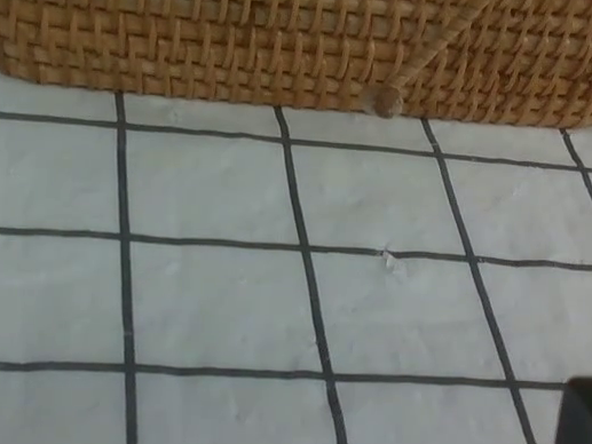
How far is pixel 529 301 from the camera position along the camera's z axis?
0.982ft

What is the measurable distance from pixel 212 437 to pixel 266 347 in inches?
1.23

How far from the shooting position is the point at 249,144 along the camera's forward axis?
1.020 ft

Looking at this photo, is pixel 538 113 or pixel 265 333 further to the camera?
pixel 538 113

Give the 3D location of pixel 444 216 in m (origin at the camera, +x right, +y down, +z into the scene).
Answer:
(0.045, -0.002, 0.315)

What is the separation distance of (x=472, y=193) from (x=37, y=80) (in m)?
0.138

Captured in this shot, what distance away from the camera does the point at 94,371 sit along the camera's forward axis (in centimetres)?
24.2

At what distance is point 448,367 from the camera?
0.898ft

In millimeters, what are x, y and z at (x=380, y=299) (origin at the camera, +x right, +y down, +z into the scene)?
(23, 21, 284)

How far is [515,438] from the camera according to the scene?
0.263m

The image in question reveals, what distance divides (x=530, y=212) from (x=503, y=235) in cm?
1.7

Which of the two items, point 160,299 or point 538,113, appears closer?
point 160,299

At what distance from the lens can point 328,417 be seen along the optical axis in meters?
0.252

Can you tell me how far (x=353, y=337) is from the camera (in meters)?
0.272

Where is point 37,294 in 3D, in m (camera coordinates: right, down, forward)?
(-0.064, 0.018, 0.253)

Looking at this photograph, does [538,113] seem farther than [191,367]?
Yes

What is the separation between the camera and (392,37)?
11.84 inches

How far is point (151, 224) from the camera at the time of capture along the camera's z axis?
279 mm

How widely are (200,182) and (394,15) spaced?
0.239 feet

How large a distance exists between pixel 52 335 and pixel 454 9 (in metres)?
0.145

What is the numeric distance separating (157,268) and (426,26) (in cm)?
10.5
